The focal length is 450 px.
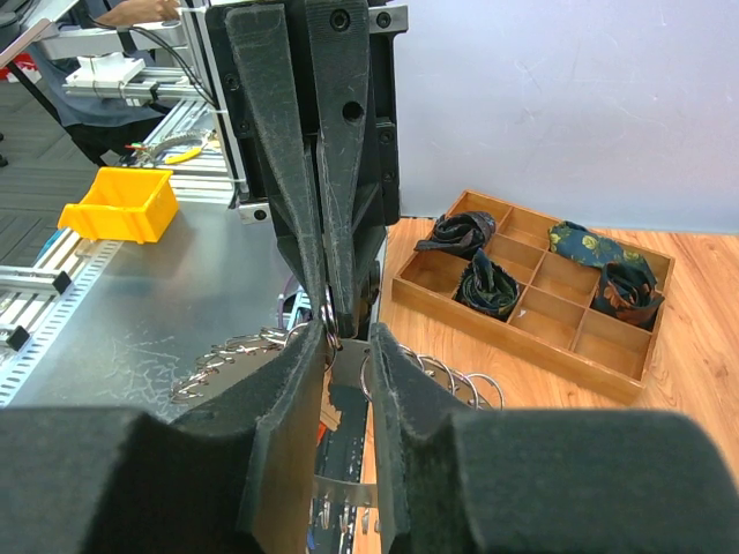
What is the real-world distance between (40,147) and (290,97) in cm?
322.0

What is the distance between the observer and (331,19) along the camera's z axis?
0.519ft

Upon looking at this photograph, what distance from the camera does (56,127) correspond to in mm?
2825

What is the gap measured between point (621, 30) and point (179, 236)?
0.772m

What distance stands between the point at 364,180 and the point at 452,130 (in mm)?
627

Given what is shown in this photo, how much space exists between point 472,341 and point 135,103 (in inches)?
44.31

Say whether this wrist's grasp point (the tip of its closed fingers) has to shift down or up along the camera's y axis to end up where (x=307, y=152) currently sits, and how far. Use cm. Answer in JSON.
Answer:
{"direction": "up", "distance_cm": 6.4}

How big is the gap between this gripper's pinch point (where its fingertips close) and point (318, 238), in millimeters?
35

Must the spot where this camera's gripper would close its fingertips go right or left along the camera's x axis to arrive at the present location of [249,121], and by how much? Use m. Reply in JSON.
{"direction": "left", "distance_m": 0.042}

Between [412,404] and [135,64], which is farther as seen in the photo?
[135,64]

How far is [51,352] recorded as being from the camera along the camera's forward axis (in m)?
0.633

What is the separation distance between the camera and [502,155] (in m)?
0.788

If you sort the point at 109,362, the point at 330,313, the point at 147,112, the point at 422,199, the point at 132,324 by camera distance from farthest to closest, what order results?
the point at 147,112
the point at 422,199
the point at 132,324
the point at 109,362
the point at 330,313

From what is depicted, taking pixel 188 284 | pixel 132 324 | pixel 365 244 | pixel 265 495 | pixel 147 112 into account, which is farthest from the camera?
pixel 147 112

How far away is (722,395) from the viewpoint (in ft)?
1.867

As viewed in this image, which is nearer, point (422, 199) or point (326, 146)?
point (326, 146)

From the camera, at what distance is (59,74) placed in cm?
133.4

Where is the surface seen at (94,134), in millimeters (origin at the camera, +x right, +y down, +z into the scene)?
(-916, -471, 1499)

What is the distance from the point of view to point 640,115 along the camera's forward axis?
71.2cm

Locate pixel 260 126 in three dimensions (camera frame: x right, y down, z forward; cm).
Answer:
(-3.8, -5.4, 16.3)

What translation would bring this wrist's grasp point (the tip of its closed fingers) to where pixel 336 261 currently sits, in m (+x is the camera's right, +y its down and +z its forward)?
(-0.004, -0.024, 0.005)

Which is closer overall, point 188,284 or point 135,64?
point 188,284

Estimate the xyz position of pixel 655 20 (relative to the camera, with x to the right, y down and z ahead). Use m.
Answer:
(0.402, -0.353, 0.618)

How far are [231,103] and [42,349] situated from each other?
2.095 feet

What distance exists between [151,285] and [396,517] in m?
0.742

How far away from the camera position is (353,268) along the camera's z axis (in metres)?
0.161

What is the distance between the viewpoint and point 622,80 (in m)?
0.677
